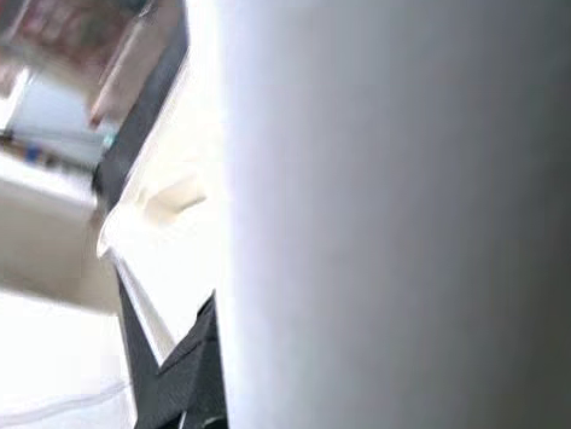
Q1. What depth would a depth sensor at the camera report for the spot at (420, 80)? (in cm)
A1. 4.4

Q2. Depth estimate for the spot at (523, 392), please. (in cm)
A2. 5.1

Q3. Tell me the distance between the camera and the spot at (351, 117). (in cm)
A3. 4.6

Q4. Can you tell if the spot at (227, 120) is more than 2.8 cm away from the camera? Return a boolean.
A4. True

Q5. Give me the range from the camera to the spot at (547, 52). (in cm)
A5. 4.2

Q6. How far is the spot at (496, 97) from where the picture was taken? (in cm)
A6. 4.3

